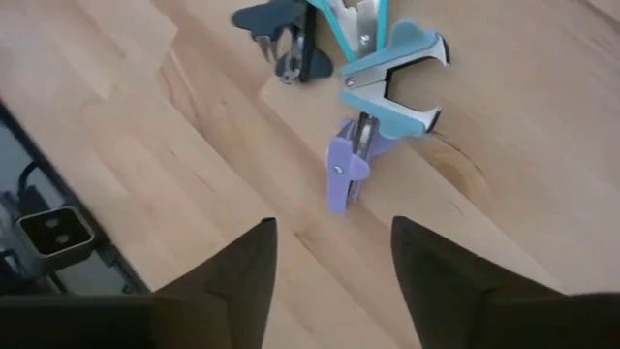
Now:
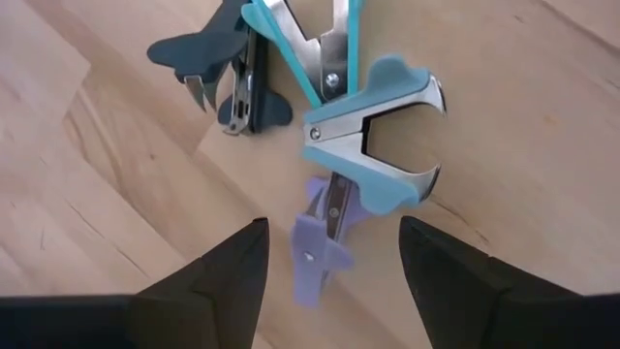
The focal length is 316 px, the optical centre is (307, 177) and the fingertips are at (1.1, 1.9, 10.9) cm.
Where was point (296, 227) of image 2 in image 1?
[330, 149]
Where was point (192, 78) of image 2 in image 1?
[262, 37]
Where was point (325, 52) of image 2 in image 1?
[360, 17]
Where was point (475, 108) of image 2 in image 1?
[477, 61]
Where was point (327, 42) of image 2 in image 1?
[362, 9]
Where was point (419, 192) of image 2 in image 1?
[425, 126]
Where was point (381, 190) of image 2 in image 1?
[396, 124]
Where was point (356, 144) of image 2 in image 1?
[379, 90]
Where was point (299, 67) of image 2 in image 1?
[339, 30]
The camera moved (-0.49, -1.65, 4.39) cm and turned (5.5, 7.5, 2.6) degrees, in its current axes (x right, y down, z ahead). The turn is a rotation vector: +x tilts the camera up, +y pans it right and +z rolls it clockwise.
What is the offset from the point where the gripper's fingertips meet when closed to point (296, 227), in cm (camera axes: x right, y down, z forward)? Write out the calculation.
In image 1: (330, 149)
Lens distortion: small
With the camera's turn undone = (330, 149) rotated by (-5.5, -7.5, -2.6) degrees = (288, 179)
Parallax in y = 179 - 227 = -48 px
Pixels from centre = 179 - 177 = 2 px
Depth = (focal length * move down - pixels from centre * move ahead) / parallax = (316 * (-1.65) - 2 * 4.39) / (-48) = (-521.4 - 8.78) / (-48) = -530.18 / (-48) = 11.0 cm
Right of the camera = (x - centre x) * depth / focal length = (296 - 307) * 11.0 / 316 = -0.4 cm
Down from the camera = (y - centre y) * depth / focal length = (227 - 177) * 11.0 / 316 = 1.7 cm
From the fingertips = (right, down, depth) - fingertips = (-0.4, 1.7, 11.0) - (1.1, 1.9, 10.9) = (-1.5, -0.2, 0.1) cm
If I closed now, would that point be between the fingertips? yes
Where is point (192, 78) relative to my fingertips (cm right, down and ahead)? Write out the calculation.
In image 1: (262, 37)
Lens distortion: small
With the camera's turn undone = (262, 37) rotated by (-5.5, -7.5, -2.6) degrees = (216, 72)
Parallax in x = 216 - 192 = 24 px
Pixels from centre = 216 - 307 = -91 px
Depth = (focal length * move right - pixels from centre * move ahead) / parallax = (316 * (-0.49) - (-91) * 4.39) / 24 = (-154.84 - (-399.49)) / 24 = 244.65 / 24 = 10.2 cm
Right of the camera = (x - centre x) * depth / focal length = (192 - 307) * 10.2 / 316 = -3.7 cm
Down from the camera = (y - centre y) * depth / focal length = (78 - 177) * 10.2 / 316 = -3.2 cm
From the fingertips = (right, down, depth) - fingertips = (-3.7, -3.2, 10.2) - (1.1, 1.9, 10.9) = (-4.8, -5.1, -0.7) cm
If I closed now, would that point be between the fingertips? no
